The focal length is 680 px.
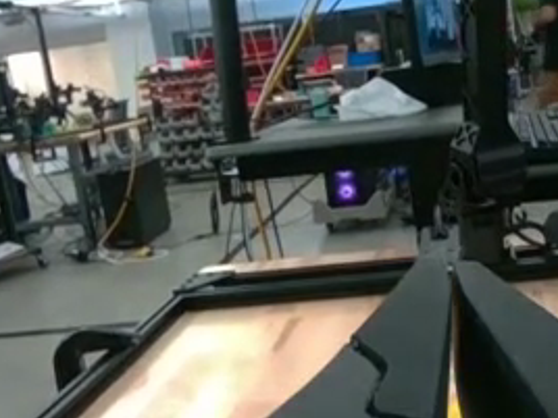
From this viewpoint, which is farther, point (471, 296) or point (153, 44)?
point (153, 44)

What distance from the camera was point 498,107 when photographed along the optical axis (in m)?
0.681

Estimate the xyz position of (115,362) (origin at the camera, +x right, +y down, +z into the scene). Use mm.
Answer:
(-161, 155, 728)

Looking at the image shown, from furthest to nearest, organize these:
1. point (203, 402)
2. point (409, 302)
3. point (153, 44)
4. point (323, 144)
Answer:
point (153, 44)
point (323, 144)
point (203, 402)
point (409, 302)

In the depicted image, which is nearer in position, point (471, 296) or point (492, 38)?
point (471, 296)

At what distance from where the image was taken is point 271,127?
1473mm

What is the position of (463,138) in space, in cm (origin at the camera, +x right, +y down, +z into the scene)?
(20.2, -7.7, 71.4)

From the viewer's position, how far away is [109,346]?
76.3 cm

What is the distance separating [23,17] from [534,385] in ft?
18.014

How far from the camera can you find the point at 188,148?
493.1cm

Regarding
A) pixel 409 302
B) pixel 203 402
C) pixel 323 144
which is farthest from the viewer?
pixel 323 144

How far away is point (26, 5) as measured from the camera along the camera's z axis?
504.2 centimetres

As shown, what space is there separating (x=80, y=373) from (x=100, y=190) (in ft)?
11.824

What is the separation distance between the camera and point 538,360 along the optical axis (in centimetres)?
6.8

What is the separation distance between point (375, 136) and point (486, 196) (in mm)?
513

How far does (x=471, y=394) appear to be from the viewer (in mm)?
85

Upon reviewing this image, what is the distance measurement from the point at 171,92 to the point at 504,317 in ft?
16.123

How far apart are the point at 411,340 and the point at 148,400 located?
62.1cm

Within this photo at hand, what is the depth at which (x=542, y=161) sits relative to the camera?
1061 mm

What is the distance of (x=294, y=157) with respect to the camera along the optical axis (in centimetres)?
128.0

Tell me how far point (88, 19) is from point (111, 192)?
1.596 meters

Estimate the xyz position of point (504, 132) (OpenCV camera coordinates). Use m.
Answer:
(0.242, -0.082, 0.692)
